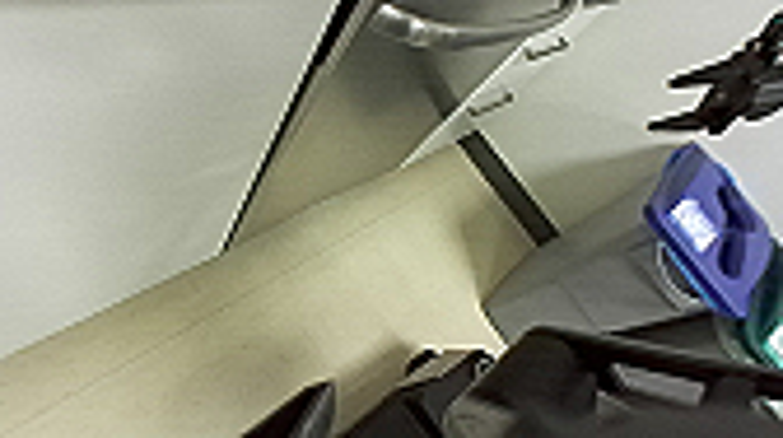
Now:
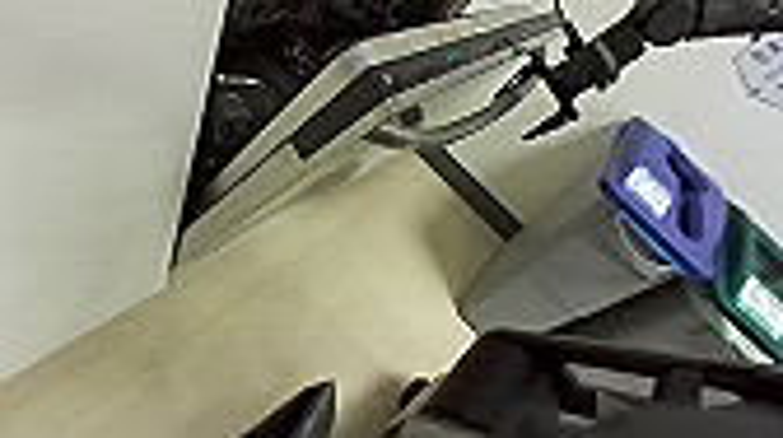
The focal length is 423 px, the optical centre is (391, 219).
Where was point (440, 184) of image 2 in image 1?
[479, 179]
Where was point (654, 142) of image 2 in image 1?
[707, 171]
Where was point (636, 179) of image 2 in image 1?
[682, 211]
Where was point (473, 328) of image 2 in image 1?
[495, 327]
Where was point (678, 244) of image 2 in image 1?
[715, 281]
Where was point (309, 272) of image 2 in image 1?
[346, 250]
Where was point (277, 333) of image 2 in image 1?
[310, 302]
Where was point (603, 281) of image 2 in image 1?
[631, 303]
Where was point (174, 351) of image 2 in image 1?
[218, 305]
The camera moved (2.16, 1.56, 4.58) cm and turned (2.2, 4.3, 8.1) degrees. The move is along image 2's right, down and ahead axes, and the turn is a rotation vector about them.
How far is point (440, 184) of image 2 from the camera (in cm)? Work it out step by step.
In image 1: (479, 179)
Lens distortion: small
Without the rotation = (479, 179) rotated by (-2.2, -4.3, -8.1) degrees = (441, 186)
Shift in y = 186 − 184 = 2 px, too small to triangulate
Estimated depth ≈ 175.7 cm
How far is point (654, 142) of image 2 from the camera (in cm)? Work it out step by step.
In image 1: (707, 171)
Lens distortion: small
Without the rotation = (707, 171) rotated by (-2.2, -4.3, -8.1) degrees = (651, 150)
Shift in y = 150 − 142 = 8 px, too small to triangulate
Estimated depth ≈ 105.7 cm
